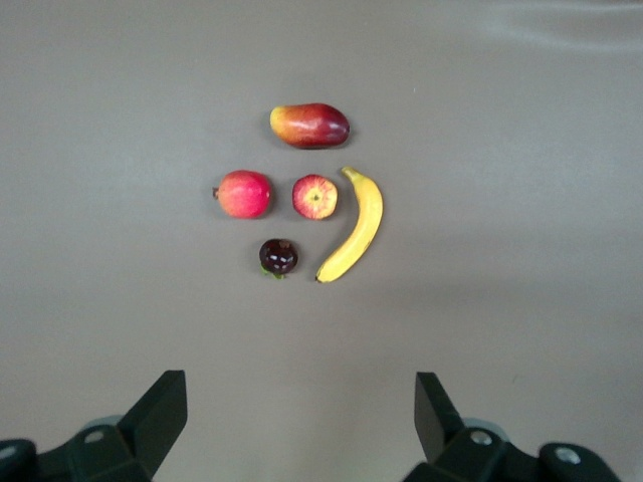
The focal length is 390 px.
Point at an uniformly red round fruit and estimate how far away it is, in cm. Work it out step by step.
Pixel: (244, 191)
Endpoints: (242, 170), (242, 217)
Span in pixels = 217 - 170 = 47 px
Physical span ≈ 7.0 cm
Depth = focal length * physical span / span in pixels = 390 * 7.0 / 47 = 58.1 cm
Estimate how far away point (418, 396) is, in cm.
15.2
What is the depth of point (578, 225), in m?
0.654
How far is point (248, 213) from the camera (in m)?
0.590
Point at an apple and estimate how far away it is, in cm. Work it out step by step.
Pixel: (313, 191)
Endpoints: (292, 196), (337, 196)
Span in pixels = 337 - 292 = 45 px
Physical span ≈ 6.6 cm
Depth = focal length * physical span / span in pixels = 390 * 6.6 / 45 = 57.2 cm
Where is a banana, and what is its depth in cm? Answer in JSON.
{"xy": [345, 256], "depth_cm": 62.1}
